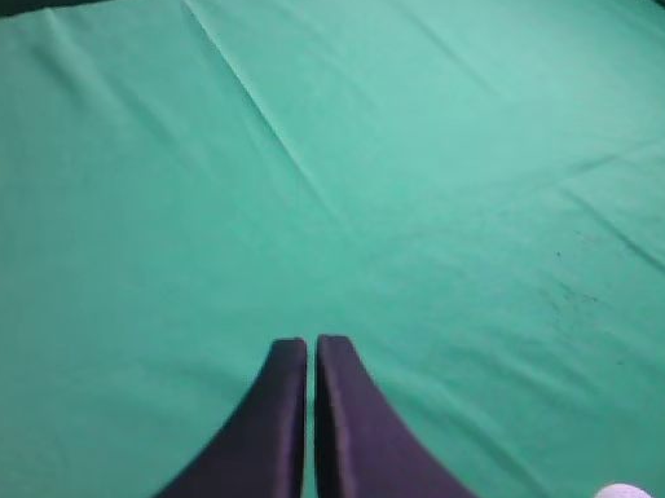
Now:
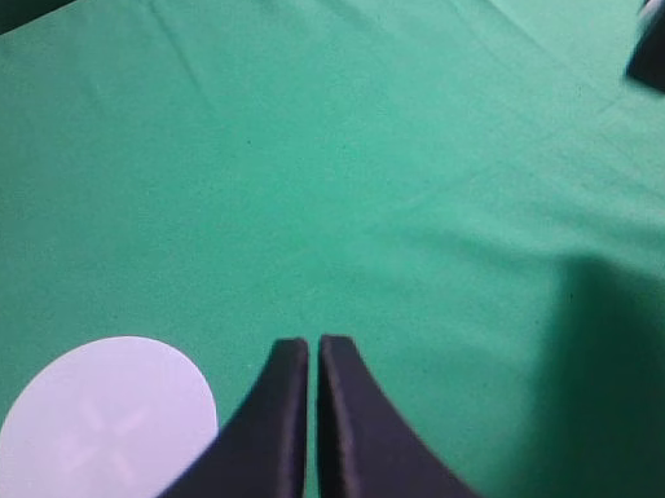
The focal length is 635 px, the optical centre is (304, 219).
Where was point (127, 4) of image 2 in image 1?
out of view
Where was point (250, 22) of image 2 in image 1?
[56, 115]
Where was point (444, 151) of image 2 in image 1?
[226, 286]
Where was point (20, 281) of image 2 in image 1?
out of view
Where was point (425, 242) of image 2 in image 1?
[195, 376]
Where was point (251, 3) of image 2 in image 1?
[60, 95]
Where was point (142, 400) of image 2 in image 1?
out of view
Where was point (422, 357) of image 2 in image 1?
hidden
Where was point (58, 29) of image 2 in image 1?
out of view
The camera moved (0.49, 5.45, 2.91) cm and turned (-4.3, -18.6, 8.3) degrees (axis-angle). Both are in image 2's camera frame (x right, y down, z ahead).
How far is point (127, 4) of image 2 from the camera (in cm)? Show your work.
Match in image 1: out of view, so can't triangulate
Depth ≈ 57.4 cm
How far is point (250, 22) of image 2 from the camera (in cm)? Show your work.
Match in image 1: (56, 115)
Lens distortion: small
Without the rotation = (56, 115) rotated by (4.3, 18.6, -8.3) degrees = (257, 95)
Parallax in y = 95 − 22 = 73 px
Pixels from centre = 95 − 219 = -124 px
Depth = (focal length × move down − pixels from centre × move ahead) ÷ parallax = (635 × 5.45 − (-124) × 2.91) ÷ 73 = (3460.75 − (-360.84)) ÷ 73 = 3821.59 ÷ 73 = 52.4 cm
